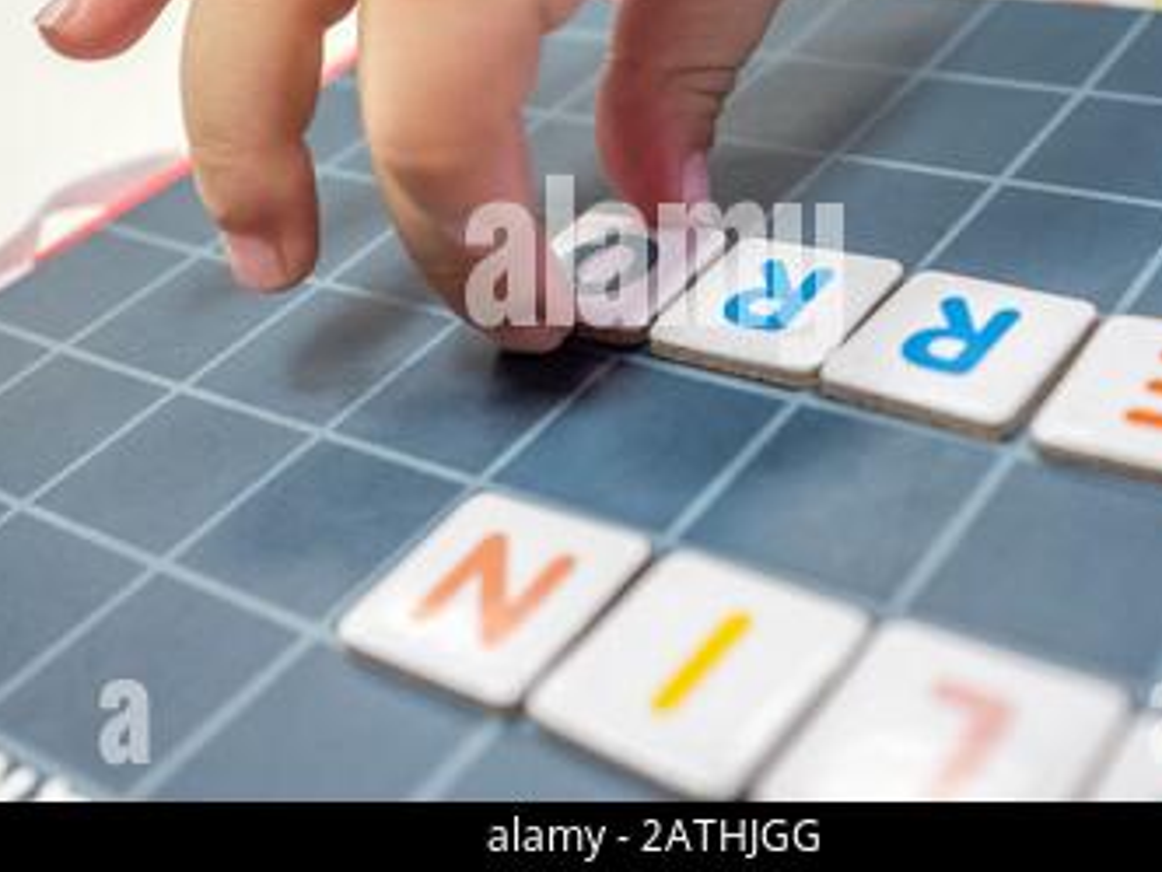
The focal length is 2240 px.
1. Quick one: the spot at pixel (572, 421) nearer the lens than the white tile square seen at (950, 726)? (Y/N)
N
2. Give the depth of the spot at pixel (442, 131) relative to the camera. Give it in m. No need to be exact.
0.17 m
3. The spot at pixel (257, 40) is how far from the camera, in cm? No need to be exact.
19 cm
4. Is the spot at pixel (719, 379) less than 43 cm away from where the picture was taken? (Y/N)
Y
